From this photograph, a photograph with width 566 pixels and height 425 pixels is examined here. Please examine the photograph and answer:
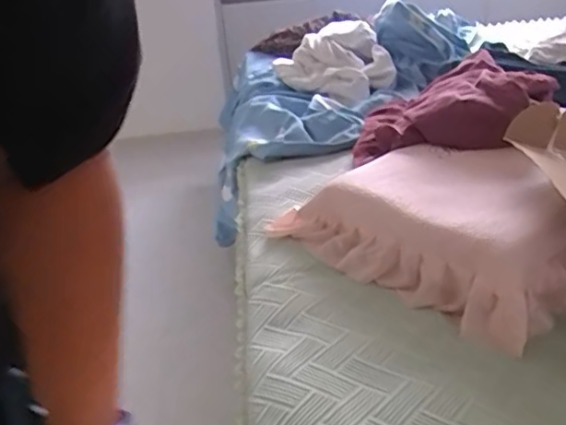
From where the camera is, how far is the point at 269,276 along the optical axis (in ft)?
3.19

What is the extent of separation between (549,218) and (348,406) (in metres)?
0.39

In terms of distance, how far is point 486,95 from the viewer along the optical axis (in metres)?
1.04

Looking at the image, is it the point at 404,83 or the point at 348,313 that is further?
the point at 404,83

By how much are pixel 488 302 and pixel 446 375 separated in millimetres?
106

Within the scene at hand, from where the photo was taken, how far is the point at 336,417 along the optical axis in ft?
2.30

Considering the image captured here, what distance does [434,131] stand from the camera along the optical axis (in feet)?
3.79

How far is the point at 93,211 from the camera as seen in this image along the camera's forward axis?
0.40 m

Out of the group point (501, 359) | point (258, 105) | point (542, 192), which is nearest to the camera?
point (501, 359)

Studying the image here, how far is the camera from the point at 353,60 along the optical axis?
1.53 meters

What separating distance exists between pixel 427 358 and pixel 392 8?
1080mm

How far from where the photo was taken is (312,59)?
1566 millimetres

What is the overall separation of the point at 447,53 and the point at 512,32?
0.51 m

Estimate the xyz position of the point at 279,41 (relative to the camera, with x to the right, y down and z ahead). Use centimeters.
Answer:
(-1.0, -53.0, 185.7)

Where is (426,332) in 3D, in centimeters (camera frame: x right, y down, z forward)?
(19.5, 16.3, 81.3)

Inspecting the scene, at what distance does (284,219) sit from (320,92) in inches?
20.25

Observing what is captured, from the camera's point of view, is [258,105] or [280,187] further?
[258,105]

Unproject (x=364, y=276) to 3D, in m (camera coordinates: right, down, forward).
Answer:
(0.121, 0.095, 0.889)

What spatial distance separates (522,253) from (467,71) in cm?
49.6

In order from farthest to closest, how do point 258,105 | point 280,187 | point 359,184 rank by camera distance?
point 258,105, point 280,187, point 359,184

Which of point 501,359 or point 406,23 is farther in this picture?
point 406,23

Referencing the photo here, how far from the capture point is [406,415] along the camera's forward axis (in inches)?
27.11

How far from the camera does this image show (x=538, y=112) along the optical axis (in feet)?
3.26
